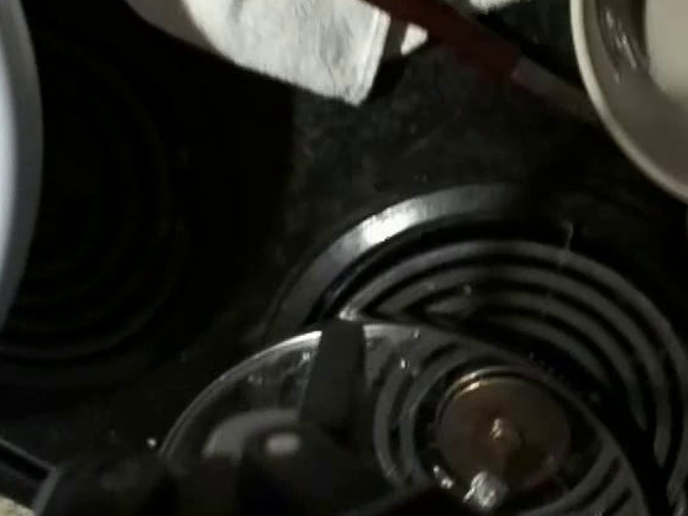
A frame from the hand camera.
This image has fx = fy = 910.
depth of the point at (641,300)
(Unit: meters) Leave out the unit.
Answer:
0.39
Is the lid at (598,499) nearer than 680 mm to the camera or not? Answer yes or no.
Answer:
Yes.
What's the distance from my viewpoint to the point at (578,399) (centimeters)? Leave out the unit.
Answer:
40
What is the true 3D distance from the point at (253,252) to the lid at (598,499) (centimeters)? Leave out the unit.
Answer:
20
